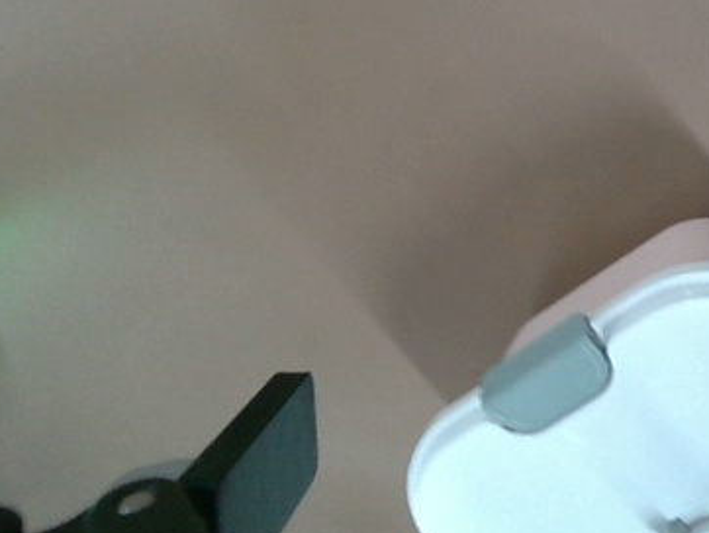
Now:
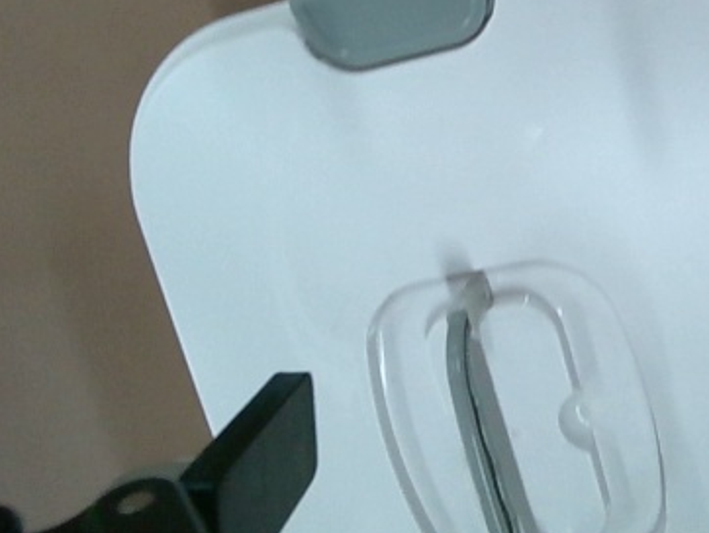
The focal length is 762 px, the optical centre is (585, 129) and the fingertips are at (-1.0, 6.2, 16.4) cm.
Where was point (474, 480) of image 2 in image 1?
out of view
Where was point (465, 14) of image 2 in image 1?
[595, 374]
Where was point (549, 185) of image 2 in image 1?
[697, 454]
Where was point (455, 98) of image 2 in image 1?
[612, 424]
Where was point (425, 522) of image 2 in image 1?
out of view
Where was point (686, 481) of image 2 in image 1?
out of view
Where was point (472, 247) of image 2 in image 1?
[663, 507]
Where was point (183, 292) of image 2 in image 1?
out of view
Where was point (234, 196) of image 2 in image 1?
[495, 531]
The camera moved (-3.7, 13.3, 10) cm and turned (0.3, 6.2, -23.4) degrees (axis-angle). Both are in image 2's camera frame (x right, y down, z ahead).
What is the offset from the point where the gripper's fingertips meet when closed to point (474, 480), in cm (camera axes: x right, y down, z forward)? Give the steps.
Same point in image 1: out of view, so can't triangulate
Depth by eye: about 27.9 cm
Right of the camera = (x - centre x) * depth / focal length = (474 - 585) * 27.9 / 762 = -4.1 cm
Down from the camera = (y - centre y) * depth / focal length = (480 - 129) * 27.9 / 762 = 12.9 cm
From the fingertips = (right, down, depth) - fingertips = (-4.1, 12.9, 27.9) - (-1.0, 6.2, 16.4) = (-3.1, 6.7, 11.5) cm
Between the fingers? no
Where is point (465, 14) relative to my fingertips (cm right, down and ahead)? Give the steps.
Same point in image 1: (595, 374)
Lens distortion: small
Without the rotation = (595, 374) rotated by (-0.3, -6.2, 23.4) degrees = (414, 348)
Parallax in y = 348 - 14 = 334 px
Pixels from centre = 348 - 129 = 219 px
Depth = (focal length * move down - pixels from centre * move ahead) / parallax = (762 * 13.3 - 219 * 10) / 334 = (10134.6 - 2190) / 334 = 7944.6 / 334 = 23.8 cm
Right of the camera = (x - centre x) * depth / focal length = (465 - 585) * 23.8 / 762 = -3.7 cm
Down from the camera = (y - centre y) * depth / focal length = (14 - 129) * 23.8 / 762 = -3.6 cm
From the fingertips = (right, down, depth) - fingertips = (-3.7, -3.6, 23.8) - (-1.0, 6.2, 16.4) = (-2.7, -9.8, 7.4) cm
Between the fingers? no
